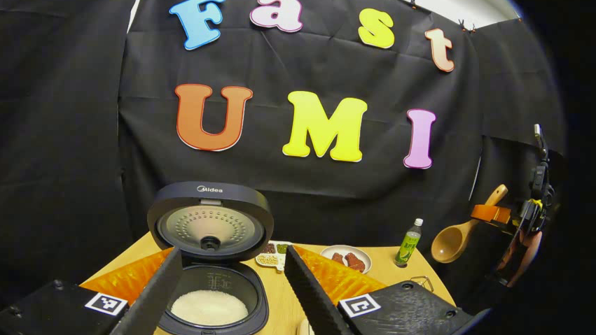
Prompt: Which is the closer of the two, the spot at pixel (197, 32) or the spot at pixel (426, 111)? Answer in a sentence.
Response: Out of the spot at pixel (197, 32) and the spot at pixel (426, 111), closest to the camera is the spot at pixel (197, 32).

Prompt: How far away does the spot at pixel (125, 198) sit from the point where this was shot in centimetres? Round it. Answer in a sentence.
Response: Judging by eye, the spot at pixel (125, 198) is 76 centimeters from the camera.

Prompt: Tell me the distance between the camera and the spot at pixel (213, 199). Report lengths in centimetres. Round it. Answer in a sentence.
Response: Looking through the camera, the spot at pixel (213, 199) is about 28 centimeters away.

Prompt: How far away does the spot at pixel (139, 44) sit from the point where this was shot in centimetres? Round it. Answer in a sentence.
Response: The range from the camera to the spot at pixel (139, 44) is 63 centimeters.

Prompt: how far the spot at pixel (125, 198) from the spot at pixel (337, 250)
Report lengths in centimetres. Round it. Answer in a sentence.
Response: The spot at pixel (125, 198) and the spot at pixel (337, 250) are 91 centimeters apart.

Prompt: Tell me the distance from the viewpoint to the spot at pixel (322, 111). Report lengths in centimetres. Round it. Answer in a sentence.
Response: In camera coordinates, the spot at pixel (322, 111) has a depth of 83 centimeters.

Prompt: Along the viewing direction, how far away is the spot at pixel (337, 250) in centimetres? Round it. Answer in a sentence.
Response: The spot at pixel (337, 250) lies at roughly 74 centimeters from the camera.

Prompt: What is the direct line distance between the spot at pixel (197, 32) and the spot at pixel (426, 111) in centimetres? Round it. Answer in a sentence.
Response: The spot at pixel (197, 32) and the spot at pixel (426, 111) are 104 centimeters apart.

